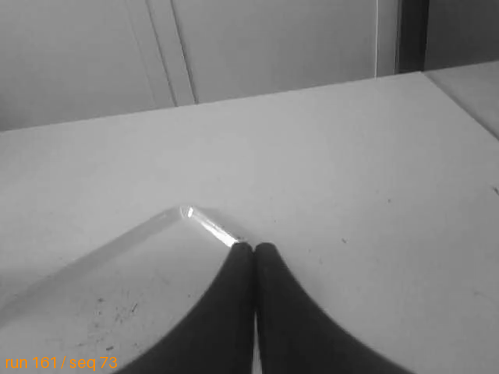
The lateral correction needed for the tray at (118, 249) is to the left.
